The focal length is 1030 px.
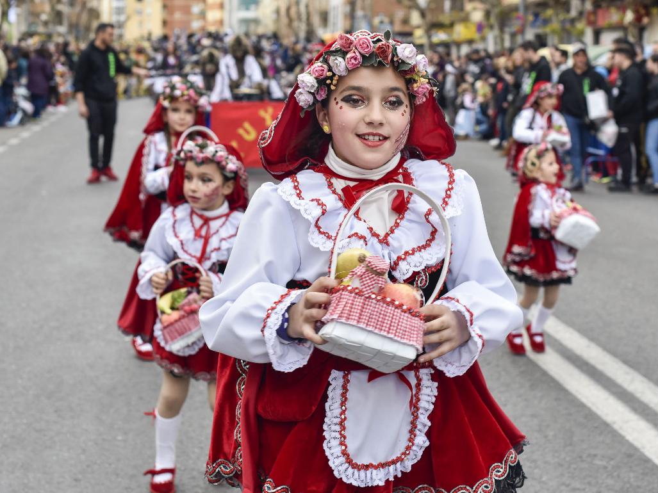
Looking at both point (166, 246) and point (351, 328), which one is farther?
point (166, 246)

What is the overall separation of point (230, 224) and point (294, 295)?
2071mm

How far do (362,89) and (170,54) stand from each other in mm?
34551

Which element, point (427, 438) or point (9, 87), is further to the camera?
point (9, 87)

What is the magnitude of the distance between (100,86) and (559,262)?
8.61 meters

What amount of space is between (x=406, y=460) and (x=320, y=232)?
24.5 inches

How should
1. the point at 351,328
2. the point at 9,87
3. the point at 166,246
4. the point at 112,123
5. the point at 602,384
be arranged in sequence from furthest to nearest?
the point at 9,87 > the point at 112,123 > the point at 602,384 > the point at 166,246 > the point at 351,328

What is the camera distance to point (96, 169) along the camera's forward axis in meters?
14.6

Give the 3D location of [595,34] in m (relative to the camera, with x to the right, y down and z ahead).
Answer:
(11.05, -8.81, 42.64)

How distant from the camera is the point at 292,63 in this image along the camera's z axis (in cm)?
3173

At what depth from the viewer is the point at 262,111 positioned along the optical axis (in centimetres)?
1371

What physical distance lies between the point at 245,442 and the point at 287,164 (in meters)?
0.75

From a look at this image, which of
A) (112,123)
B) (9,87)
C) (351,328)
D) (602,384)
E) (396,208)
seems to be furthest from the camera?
(9,87)

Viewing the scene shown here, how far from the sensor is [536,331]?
6.42 m

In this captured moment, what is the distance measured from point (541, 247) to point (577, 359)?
0.72 metres

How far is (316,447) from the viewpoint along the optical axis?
104 inches

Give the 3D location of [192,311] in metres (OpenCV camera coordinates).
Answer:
(-0.56, 0.27, 4.29)

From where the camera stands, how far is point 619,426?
5.11 meters

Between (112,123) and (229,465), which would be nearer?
(229,465)

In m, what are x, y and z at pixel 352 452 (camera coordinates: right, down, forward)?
(0.06, 0.52, 2.61)

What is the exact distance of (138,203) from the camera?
6.11 meters

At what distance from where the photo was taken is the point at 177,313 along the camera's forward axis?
4.31m

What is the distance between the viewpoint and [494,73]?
22903mm
